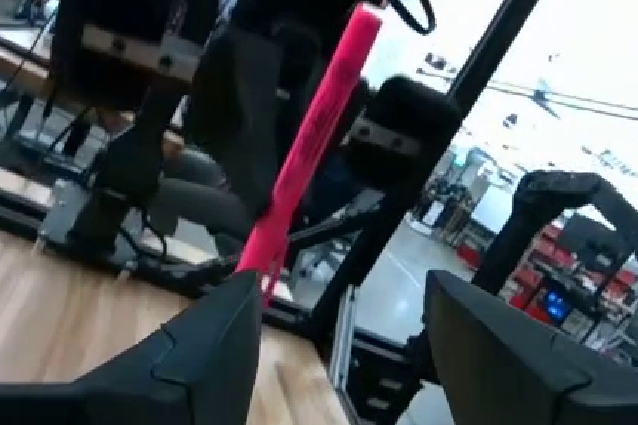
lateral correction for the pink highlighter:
Left.
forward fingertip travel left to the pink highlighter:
0.055 m.
